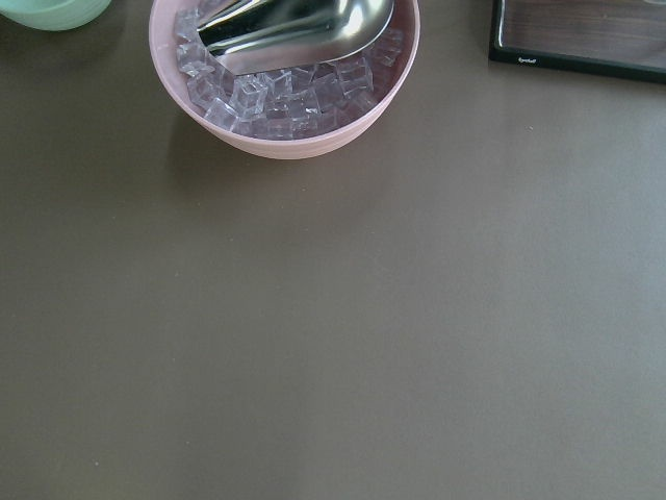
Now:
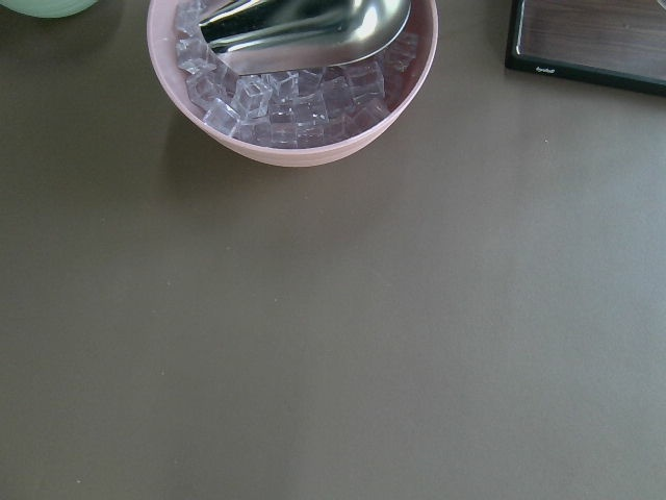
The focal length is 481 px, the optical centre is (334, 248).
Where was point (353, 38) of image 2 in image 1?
[341, 35]
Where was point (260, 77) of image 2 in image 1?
[256, 76]
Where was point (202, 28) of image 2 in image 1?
[200, 33]
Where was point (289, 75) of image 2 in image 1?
[283, 73]
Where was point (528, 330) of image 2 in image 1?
[519, 307]
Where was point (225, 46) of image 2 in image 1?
[222, 49]
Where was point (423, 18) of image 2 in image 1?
[405, 14]
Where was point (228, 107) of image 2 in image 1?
[227, 106]
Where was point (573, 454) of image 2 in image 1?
[567, 424]
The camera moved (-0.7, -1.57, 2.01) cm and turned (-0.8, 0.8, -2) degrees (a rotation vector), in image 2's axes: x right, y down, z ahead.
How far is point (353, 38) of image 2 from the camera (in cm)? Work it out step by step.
Same point in image 1: (341, 35)
Lens distortion: small
With the camera's turn undone = (341, 35) rotated by (0.8, -0.8, 2) degrees = (342, 27)
Shift in x = 342 − 353 = -11 px
Pixels from centre = 342 − 334 = 8 px
Depth = (focal length × move right − pixels from centre × move ahead) ÷ shift = (481 × (-0.7) − 8 × 2.01) ÷ (-11) = (-336.7 − 16.08) ÷ (-11) = -352.78 ÷ (-11) = 32.1 cm
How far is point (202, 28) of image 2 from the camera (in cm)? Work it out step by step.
Same point in image 1: (200, 33)
Lens distortion: small
With the camera's turn undone = (200, 33) rotated by (0.8, -0.8, 2) degrees = (200, 19)
Shift in y = 19 − 28 = -9 px, too small to triangulate
Depth by eye ≈ 34.1 cm
